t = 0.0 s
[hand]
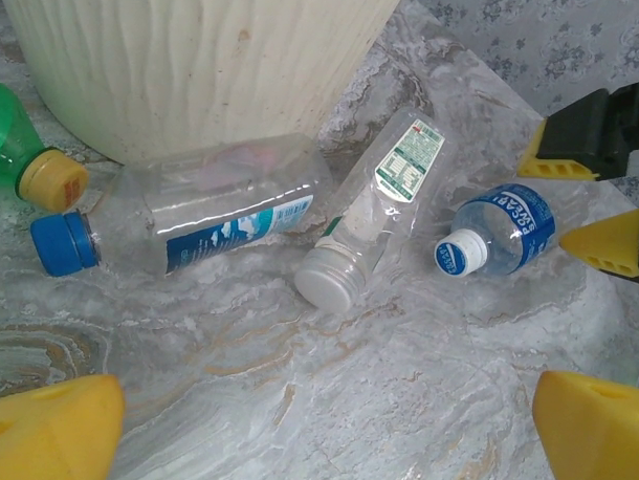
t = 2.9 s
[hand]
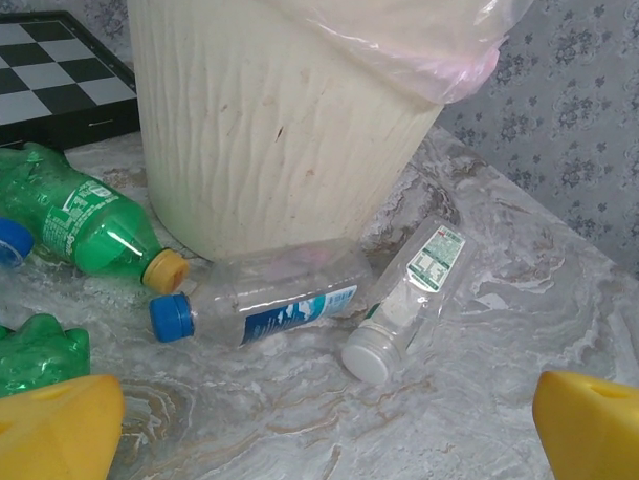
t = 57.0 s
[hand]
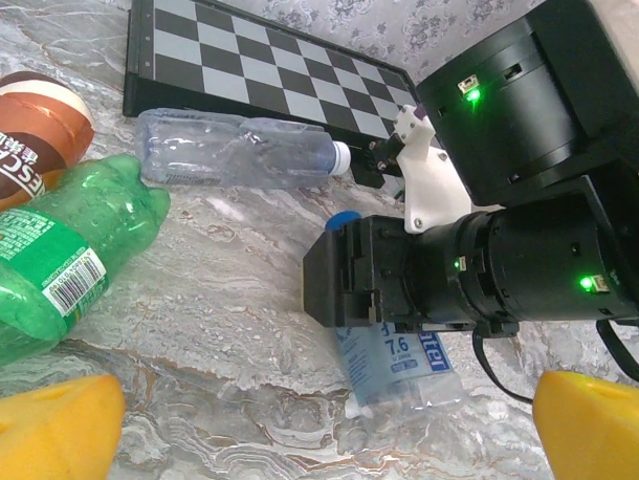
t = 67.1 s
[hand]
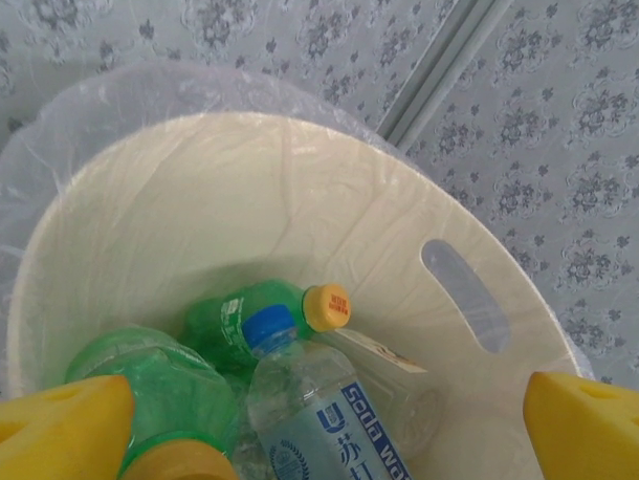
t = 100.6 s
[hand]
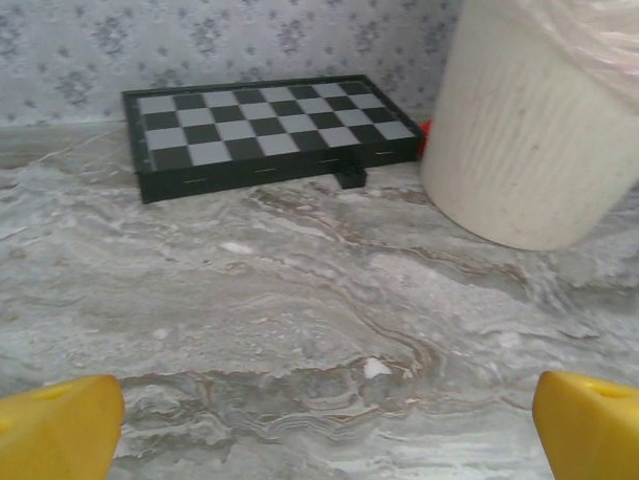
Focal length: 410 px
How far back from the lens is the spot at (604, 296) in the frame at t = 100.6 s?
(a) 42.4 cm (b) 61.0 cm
a
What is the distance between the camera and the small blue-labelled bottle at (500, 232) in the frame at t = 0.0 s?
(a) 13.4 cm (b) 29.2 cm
b
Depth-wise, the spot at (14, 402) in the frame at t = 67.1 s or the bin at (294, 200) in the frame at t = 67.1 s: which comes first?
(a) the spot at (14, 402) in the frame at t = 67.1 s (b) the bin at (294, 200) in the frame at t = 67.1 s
a
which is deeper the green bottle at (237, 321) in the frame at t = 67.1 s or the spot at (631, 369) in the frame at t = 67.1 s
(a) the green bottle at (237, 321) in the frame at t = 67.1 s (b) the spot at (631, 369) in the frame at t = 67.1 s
b
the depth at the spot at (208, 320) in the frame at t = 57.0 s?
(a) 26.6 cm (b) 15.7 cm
a
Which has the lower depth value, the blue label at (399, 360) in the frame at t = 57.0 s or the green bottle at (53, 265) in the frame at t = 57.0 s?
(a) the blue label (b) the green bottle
b
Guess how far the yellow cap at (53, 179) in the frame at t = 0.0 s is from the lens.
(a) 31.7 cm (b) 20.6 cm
b
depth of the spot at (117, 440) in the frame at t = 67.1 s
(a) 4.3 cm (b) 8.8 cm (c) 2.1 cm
b
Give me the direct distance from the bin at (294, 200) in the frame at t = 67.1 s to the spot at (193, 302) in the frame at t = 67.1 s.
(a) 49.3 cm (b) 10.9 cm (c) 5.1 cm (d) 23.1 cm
b
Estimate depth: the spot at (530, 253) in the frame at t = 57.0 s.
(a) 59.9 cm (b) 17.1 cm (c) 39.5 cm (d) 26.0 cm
b
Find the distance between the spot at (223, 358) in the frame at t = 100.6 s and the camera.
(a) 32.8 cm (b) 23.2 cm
a
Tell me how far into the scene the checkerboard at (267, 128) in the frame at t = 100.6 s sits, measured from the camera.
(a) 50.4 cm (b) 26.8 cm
a
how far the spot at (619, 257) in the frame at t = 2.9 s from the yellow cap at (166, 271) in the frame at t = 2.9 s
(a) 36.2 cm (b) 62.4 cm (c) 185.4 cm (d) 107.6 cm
b
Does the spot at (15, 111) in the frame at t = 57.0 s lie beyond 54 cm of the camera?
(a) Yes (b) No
b
